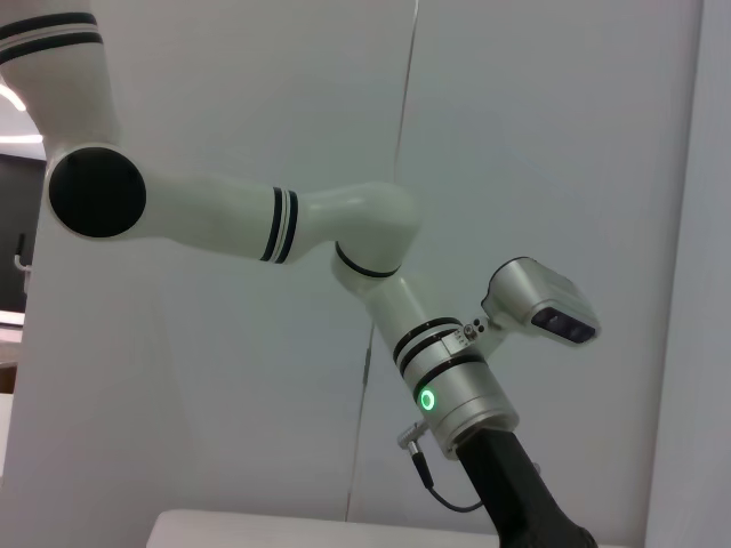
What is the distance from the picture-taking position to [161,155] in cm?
76.8

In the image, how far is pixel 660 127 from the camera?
86.5cm

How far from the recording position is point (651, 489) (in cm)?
86.3

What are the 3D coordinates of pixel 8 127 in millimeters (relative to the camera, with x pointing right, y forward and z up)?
(-2575, 4934, 1055)

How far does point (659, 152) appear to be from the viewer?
86.6 centimetres

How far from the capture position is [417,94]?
81.6 centimetres

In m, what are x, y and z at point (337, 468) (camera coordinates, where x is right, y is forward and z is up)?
(-0.042, 0.820, -0.228)

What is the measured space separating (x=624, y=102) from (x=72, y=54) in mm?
657

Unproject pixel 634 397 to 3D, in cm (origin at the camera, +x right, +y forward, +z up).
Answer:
(32.7, 87.3, -15.2)

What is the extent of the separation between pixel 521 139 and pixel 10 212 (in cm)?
474.1

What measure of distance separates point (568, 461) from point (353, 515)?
0.273 meters

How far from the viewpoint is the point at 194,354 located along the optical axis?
784 mm

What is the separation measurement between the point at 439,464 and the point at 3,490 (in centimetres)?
48.6

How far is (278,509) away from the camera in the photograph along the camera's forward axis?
809 mm

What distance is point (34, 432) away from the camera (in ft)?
2.480

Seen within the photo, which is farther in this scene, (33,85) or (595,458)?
(595,458)

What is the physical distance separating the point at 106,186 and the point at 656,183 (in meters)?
0.676

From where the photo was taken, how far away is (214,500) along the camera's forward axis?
0.794m

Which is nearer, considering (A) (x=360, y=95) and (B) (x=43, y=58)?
(B) (x=43, y=58)

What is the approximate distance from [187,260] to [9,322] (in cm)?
465.0

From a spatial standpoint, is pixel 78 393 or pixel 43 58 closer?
pixel 43 58
